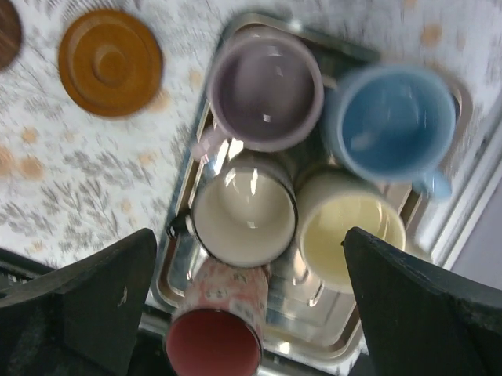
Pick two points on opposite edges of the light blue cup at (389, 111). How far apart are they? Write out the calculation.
True size ~ 9.1 cm
Edge pixels: (385, 181), (392, 65)
Apparent size = sqrt((392 - 385)**2 + (181 - 65)**2) = 116 px
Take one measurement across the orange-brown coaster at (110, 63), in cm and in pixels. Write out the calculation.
True size ~ 10.9 cm
Edge pixels: (59, 63), (161, 63)
Apparent size = 161 - 59 = 102 px
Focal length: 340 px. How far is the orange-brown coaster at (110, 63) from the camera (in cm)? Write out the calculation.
Distance from the camera = focal length * true size / apparent size = 340 * 10.9 / 102 = 36.3 cm
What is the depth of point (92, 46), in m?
0.35
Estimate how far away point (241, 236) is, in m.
0.29
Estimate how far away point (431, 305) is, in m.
0.08
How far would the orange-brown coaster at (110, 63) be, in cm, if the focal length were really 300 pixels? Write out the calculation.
Distance from the camera = focal length * true size / apparent size = 300 * 10.9 / 102 = 32.1 cm
